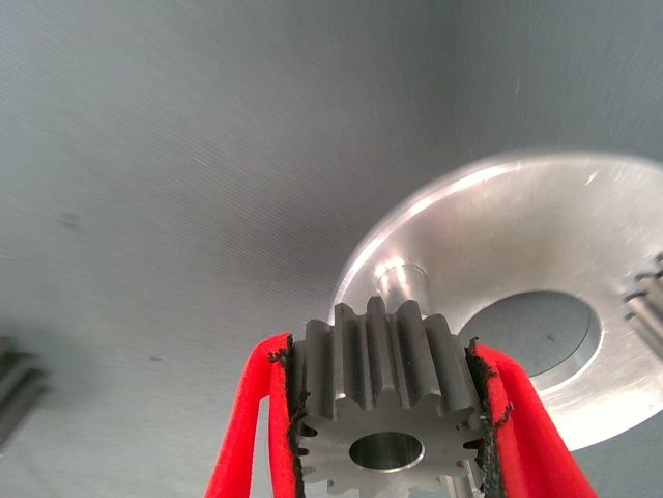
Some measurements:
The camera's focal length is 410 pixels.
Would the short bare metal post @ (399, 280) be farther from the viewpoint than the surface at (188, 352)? No
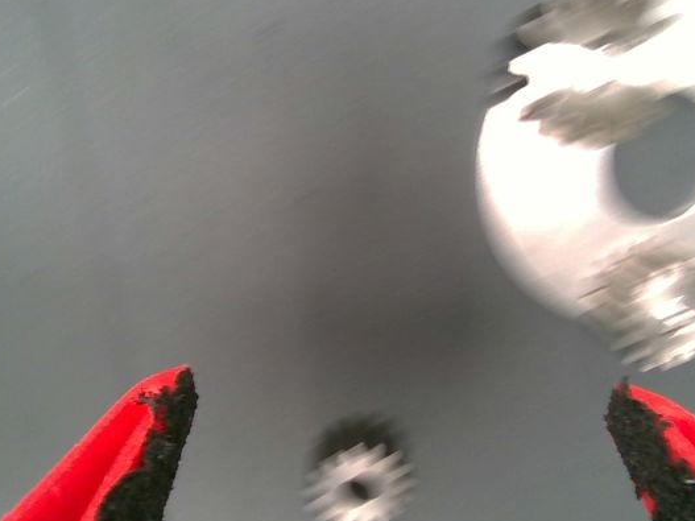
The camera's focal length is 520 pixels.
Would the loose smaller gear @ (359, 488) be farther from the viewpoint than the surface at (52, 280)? Yes
